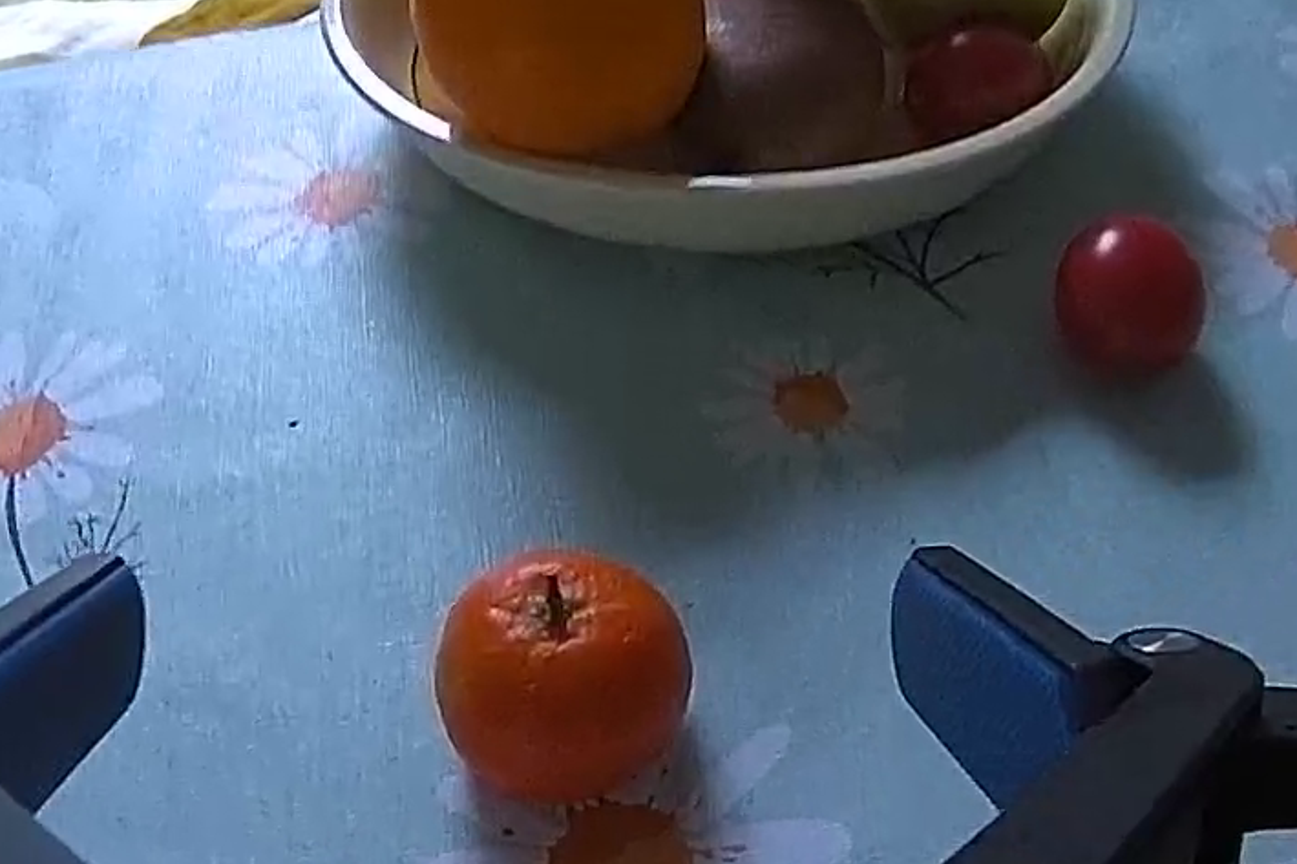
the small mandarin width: 0.038 metres
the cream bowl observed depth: 0.260 metres
